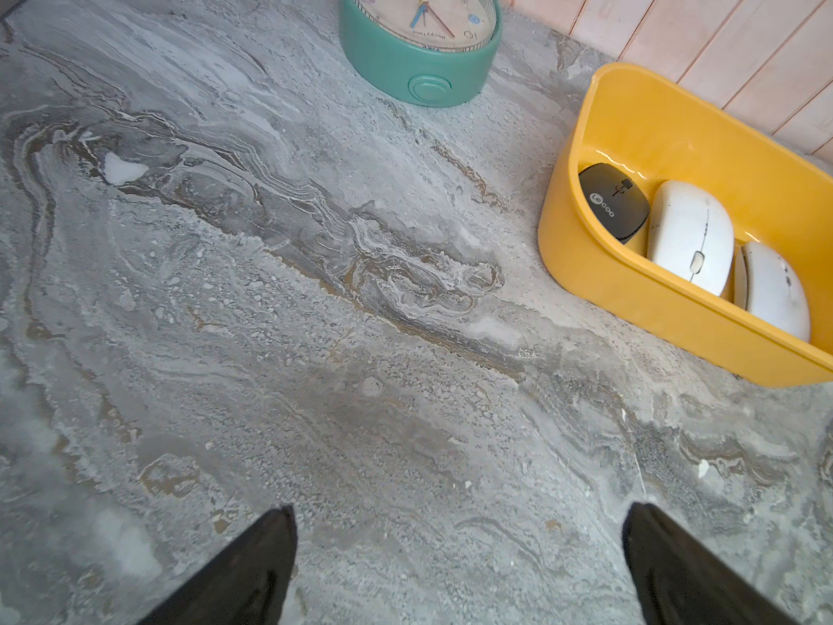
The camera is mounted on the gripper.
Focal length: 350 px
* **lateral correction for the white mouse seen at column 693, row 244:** right
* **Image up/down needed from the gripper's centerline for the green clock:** up
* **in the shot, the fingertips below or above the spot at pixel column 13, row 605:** above
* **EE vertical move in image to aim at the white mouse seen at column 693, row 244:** up
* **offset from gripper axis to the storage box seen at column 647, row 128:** right by 144 mm; up by 89 mm
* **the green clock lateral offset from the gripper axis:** left by 28 mm
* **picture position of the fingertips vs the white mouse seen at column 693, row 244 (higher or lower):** lower
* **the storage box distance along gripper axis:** 238 mm
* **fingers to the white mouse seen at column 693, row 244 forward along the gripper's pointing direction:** 177 mm
